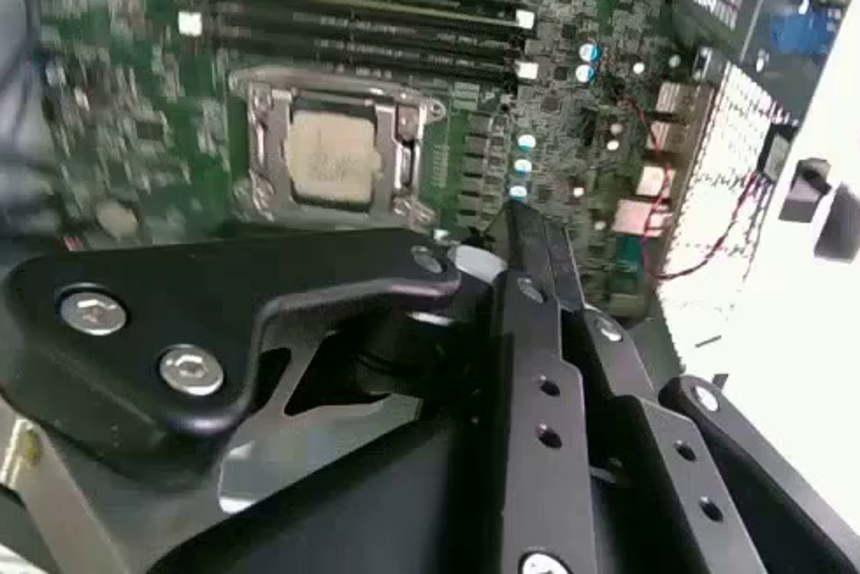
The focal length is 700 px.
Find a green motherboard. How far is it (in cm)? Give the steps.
Position in the image: (508, 34)
Opposite edges: (44, 53), (657, 90)
Size in the image = sqrt((657 - 44)**2 + (90 - 53)**2) = 614 px
True size ~ 18.4 cm
Depth = focal length * true size / size in the image = 700 * 18.4 / 614 = 21.0 cm
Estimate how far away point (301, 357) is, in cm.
9.9
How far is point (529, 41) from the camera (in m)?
0.205
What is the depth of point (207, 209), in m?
0.234
